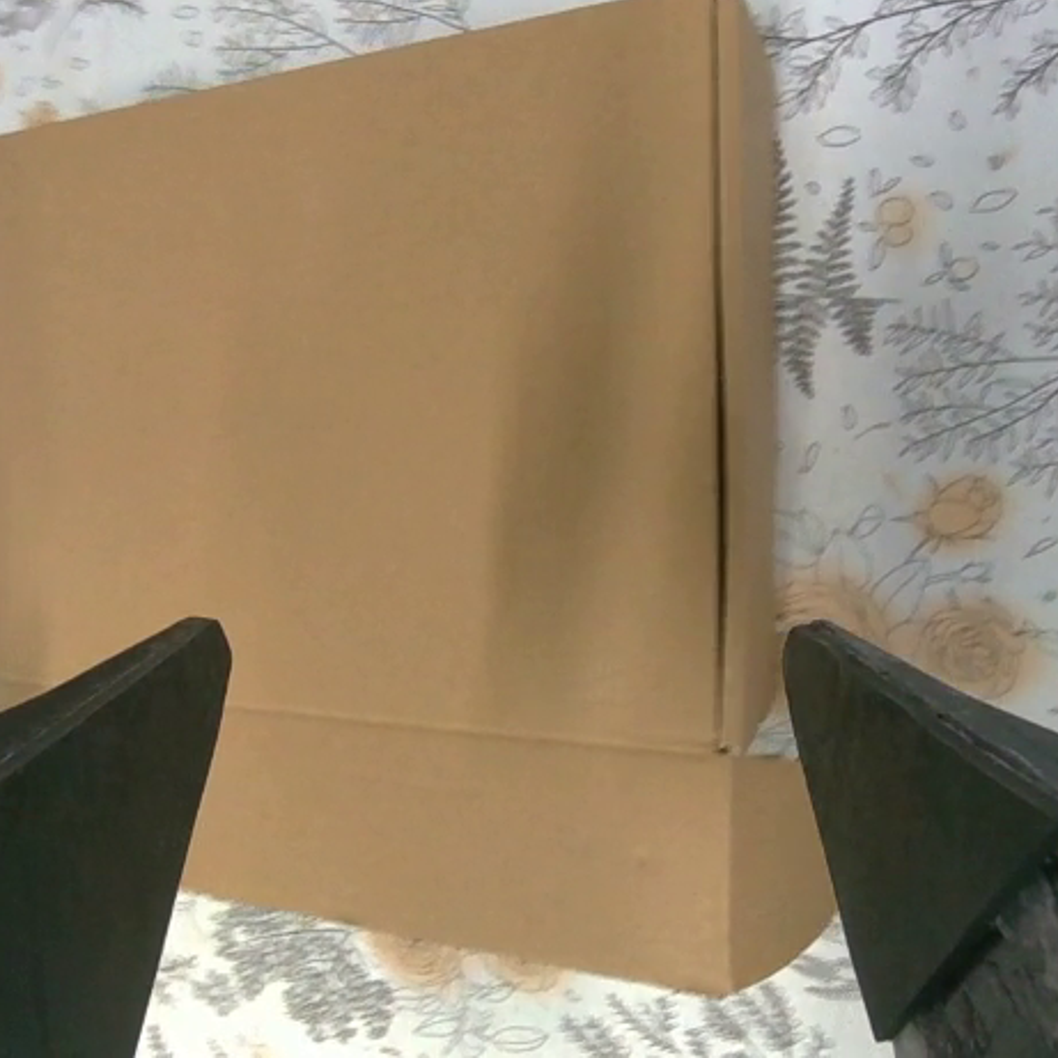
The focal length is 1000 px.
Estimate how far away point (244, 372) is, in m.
0.29
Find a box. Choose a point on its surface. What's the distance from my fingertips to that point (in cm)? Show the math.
Where the fingertips would meet: pixel (504, 641), depth: about 14.9 cm
Box: pixel (375, 278), depth: about 27.1 cm
Ahead = object depth - fingertip depth = 27.1 - 14.9 = 12.2 cm
Right of the fingertips: about -3.6 cm
Down from the fingertips: about -8.4 cm
Straight-line distance = sqrt(ahead^2 + right^2 + down^2) = sqrt(12.2^2 + (-3.6)^2 + (-8.4)^2) = 15.2 cm
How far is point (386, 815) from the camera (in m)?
0.28
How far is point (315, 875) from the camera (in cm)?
28.5
